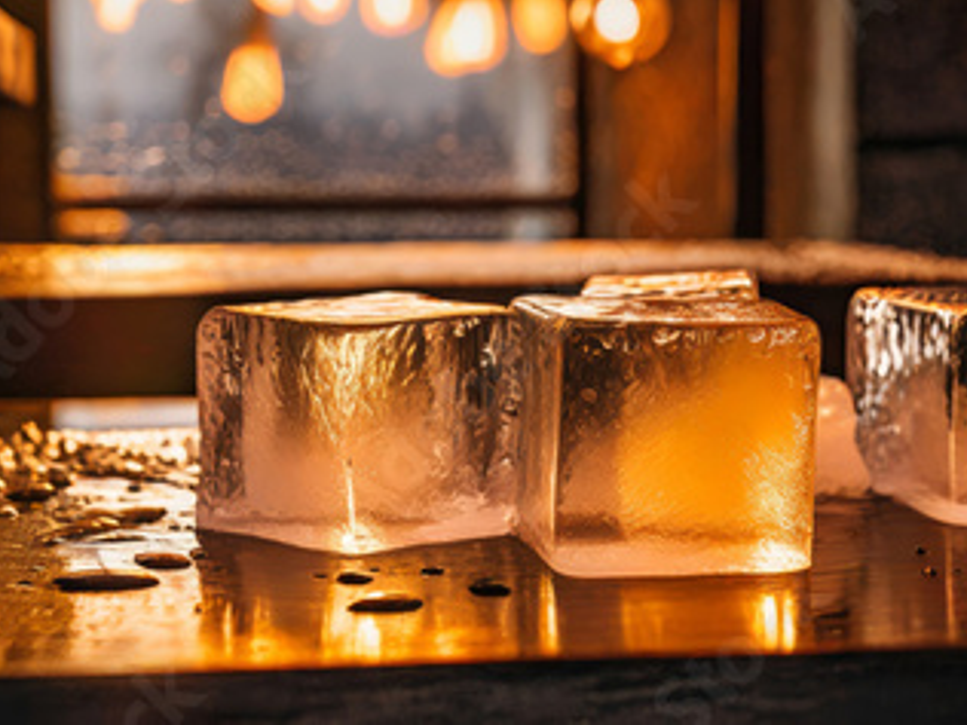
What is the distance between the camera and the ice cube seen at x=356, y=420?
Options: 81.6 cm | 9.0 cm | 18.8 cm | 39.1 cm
39.1 cm
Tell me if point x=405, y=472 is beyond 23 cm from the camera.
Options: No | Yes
Yes
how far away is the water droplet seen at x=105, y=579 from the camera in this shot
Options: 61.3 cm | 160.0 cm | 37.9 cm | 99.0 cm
37.9 cm
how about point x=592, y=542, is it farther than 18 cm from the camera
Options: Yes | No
Yes
